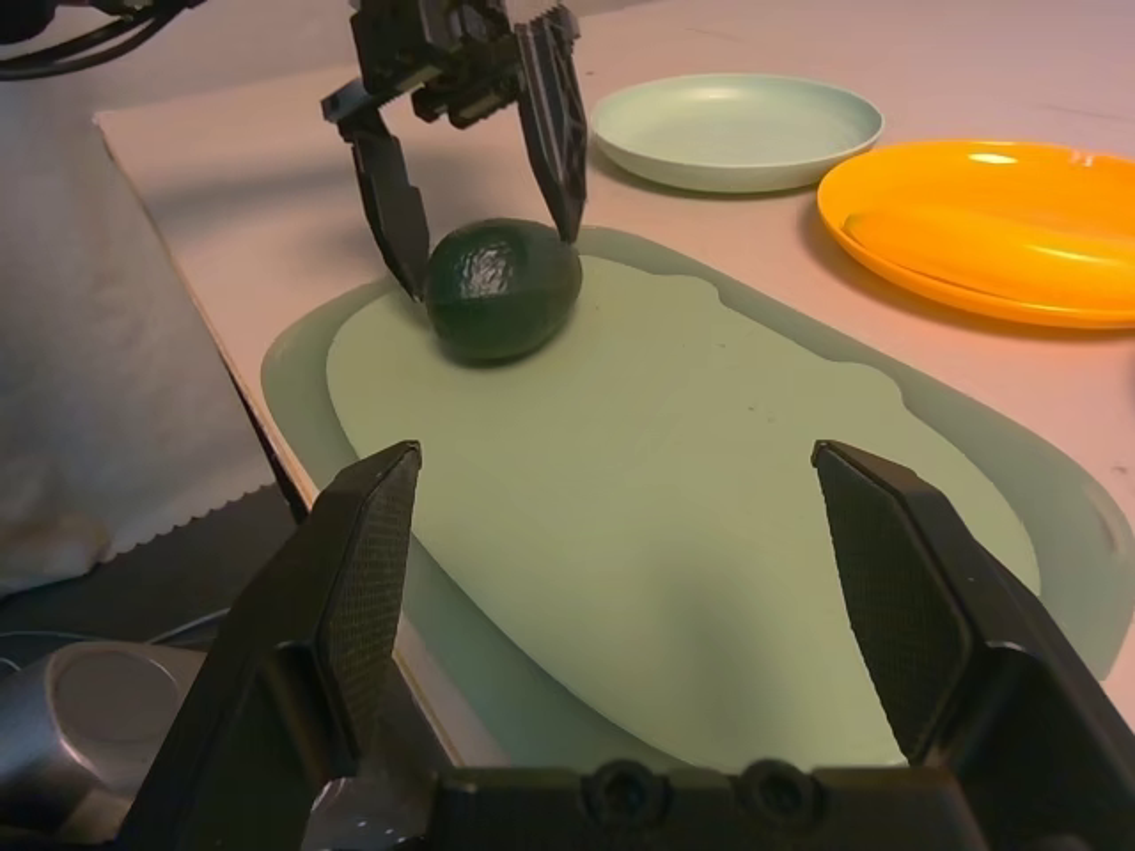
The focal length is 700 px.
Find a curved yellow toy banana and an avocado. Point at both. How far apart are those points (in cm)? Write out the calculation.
Curved yellow toy banana: pixel (1018, 261), depth ≈ 30.9 cm
Avocado: pixel (502, 275), depth ≈ 28.0 cm
Gap across the image ≈ 22.9 cm
Depth gap = 30.9 − 28.0 = 2.9 cm
Distance = √(gap across the image² + depth gap²) = √(22.9² + 2.9²) = 23.1 cm
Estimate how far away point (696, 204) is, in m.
0.422
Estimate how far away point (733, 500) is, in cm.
24.4
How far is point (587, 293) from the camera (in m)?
0.350
